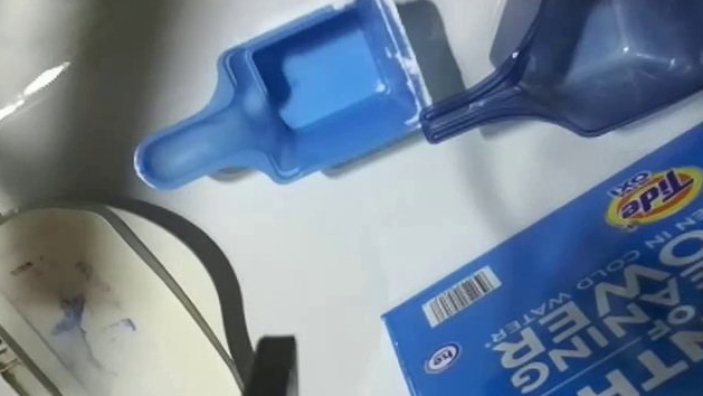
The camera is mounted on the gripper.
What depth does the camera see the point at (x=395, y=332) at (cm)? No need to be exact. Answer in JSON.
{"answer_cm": 41}

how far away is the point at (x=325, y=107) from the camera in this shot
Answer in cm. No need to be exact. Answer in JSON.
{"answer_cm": 40}

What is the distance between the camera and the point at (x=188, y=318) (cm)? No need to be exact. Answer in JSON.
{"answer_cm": 40}

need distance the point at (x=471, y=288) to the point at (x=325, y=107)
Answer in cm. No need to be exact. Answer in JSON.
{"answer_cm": 11}

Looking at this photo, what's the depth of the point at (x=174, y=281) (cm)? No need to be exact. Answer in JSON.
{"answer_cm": 40}

